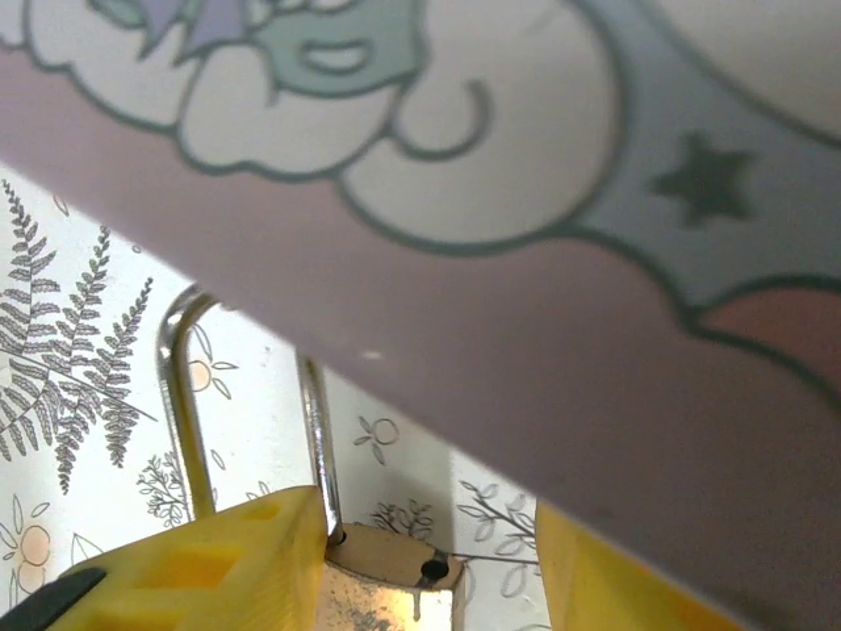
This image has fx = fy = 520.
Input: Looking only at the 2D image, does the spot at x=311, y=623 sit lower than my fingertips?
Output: Yes.
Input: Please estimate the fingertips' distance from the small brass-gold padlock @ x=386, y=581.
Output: 0.016 m from the fingertips.
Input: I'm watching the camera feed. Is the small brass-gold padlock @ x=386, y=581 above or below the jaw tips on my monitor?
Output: The small brass-gold padlock @ x=386, y=581 appears below the jaw tips in the frame.
